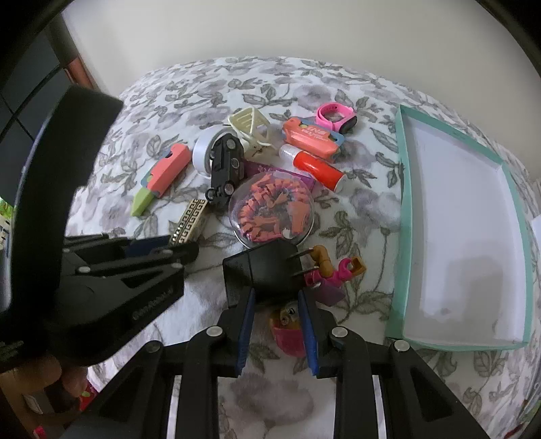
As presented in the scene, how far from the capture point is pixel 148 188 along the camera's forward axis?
201 millimetres

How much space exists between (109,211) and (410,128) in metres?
0.448

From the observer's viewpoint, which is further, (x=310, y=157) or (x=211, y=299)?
(x=310, y=157)

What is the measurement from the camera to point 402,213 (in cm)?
17.2

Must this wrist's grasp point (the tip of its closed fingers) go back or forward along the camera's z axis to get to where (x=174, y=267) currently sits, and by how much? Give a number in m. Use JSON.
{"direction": "back", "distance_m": 0.022}

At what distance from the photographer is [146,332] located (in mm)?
158

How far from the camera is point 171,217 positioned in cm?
20.4

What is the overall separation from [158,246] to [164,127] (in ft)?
0.803

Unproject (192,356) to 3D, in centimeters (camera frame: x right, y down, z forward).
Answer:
(-2.9, 4.2, 6.1)

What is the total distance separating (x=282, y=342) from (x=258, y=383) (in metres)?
0.050

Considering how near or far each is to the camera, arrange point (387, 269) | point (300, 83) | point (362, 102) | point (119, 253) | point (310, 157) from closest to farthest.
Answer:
1. point (119, 253)
2. point (387, 269)
3. point (310, 157)
4. point (362, 102)
5. point (300, 83)

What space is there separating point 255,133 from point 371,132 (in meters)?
0.156

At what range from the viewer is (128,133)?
299mm

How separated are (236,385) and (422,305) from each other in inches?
6.78

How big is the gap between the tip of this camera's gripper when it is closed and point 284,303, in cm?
1.0

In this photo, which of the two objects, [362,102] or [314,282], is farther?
[362,102]

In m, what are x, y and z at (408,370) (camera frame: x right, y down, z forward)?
(0.047, 0.047, 0.051)

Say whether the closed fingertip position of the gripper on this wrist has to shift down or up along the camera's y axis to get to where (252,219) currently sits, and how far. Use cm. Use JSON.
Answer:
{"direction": "up", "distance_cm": 5.2}

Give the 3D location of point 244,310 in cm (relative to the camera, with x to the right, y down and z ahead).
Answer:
(-1.4, 3.5, 9.5)

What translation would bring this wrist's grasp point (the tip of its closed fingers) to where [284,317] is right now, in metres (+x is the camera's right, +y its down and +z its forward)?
(0.006, 0.016, 0.002)

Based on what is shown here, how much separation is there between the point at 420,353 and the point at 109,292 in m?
0.220

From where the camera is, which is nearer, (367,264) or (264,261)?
(264,261)

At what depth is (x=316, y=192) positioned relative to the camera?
0.199 m

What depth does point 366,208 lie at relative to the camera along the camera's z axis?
187 millimetres

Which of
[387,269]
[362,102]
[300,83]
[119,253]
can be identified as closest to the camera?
[119,253]

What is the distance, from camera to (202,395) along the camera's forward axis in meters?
0.045

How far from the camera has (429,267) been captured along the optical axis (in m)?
0.155
